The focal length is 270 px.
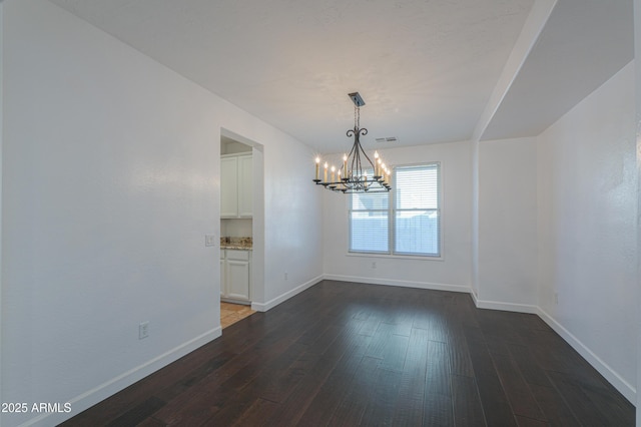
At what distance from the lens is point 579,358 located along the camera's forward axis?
2676mm

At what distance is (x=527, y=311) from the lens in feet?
12.9

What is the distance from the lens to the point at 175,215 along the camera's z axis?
2.66 metres

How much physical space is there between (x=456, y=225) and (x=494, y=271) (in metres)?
1.19

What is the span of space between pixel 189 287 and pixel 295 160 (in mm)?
2867

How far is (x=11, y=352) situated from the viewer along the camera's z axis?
160cm

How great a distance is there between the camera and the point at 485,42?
2186mm

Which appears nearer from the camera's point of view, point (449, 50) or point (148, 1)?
point (148, 1)

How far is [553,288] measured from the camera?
344 centimetres

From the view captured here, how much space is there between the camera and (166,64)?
8.34 ft

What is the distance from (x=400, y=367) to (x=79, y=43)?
11.9 feet

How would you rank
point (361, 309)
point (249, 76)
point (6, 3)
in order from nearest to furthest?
point (6, 3), point (249, 76), point (361, 309)

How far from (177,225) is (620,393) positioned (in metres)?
3.99

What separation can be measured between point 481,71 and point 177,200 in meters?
3.18

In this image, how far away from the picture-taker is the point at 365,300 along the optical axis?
4555 mm

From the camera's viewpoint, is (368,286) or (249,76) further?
(368,286)

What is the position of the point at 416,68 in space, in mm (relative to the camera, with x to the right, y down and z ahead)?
(901, -1363, 2582)

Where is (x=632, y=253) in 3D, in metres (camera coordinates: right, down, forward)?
(2.32, 0.29, 2.04)

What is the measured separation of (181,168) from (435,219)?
14.5 feet

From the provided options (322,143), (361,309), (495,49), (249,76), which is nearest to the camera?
(495,49)

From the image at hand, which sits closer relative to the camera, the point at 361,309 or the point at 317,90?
the point at 317,90

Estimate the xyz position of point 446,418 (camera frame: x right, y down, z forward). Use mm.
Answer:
(862, 1405, 1881)

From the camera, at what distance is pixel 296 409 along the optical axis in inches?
77.1
